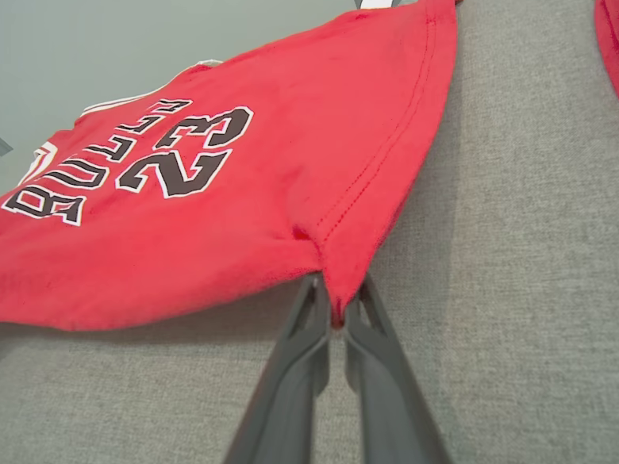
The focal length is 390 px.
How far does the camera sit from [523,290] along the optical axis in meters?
0.13

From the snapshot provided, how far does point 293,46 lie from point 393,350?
30.4 centimetres

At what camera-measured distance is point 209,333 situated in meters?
0.17

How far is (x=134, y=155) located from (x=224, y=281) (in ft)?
0.57

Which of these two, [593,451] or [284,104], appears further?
[284,104]

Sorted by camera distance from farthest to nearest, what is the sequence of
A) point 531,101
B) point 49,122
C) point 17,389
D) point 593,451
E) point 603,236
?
1. point 49,122
2. point 17,389
3. point 531,101
4. point 603,236
5. point 593,451

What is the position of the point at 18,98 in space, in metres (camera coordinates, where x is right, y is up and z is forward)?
(-0.642, 0.295, 0.873)

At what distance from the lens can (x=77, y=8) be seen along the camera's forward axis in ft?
2.25

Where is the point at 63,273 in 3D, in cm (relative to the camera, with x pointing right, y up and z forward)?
(-12.7, -2.1, 20.3)

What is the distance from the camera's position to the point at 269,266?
0.14 metres

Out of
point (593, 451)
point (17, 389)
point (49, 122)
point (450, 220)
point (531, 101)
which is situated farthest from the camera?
point (49, 122)

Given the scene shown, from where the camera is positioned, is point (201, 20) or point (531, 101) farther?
point (201, 20)

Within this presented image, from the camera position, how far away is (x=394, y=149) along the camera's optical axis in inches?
5.77

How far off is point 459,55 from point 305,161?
0.12m

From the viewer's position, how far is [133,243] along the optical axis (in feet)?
0.66

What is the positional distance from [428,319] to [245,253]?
7.0cm

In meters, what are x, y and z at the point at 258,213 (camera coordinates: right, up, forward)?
(-0.022, 0.008, 0.170)

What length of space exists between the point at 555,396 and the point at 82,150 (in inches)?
13.45

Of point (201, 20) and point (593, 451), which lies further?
point (201, 20)

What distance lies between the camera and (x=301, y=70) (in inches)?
10.91

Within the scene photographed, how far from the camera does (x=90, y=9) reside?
26.93 inches

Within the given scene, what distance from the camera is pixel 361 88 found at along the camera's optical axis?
21.2 cm

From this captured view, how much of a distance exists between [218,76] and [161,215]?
17.0 cm
